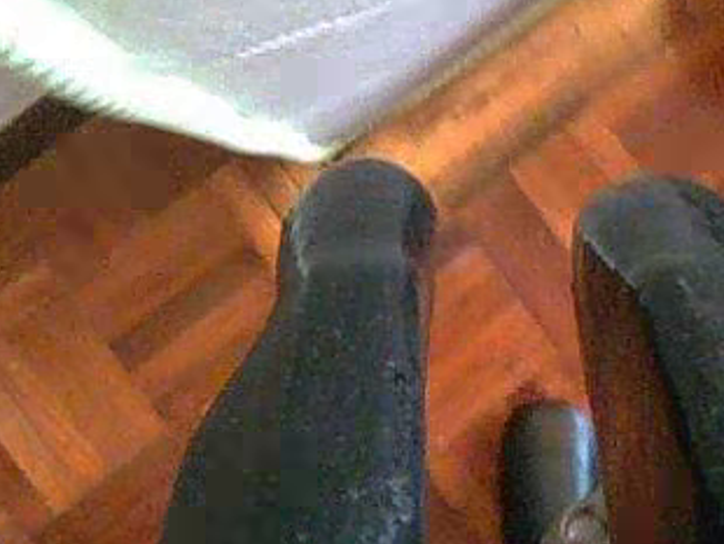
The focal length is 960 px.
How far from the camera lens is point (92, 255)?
2.263 ft

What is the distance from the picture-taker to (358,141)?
0.674 meters

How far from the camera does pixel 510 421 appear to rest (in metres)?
0.680

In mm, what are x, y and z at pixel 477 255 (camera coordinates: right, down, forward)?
(83, -12, 674)

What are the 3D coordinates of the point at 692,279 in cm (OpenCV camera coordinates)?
(2.5, 0.1, 7.2)

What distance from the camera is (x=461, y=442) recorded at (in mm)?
683

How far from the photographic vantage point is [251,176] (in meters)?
0.668

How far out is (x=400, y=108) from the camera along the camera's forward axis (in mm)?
670

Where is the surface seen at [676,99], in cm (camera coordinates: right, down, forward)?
(22.3, -12.2, 65.2)

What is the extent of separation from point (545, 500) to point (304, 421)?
2.006ft

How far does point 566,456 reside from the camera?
0.649 metres

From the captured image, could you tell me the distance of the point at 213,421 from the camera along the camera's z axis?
68 mm

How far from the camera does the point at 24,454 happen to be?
0.715 metres

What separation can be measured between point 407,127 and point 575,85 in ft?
0.404

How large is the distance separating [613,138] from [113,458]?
1.378 feet

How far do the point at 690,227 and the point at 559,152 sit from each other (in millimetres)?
600
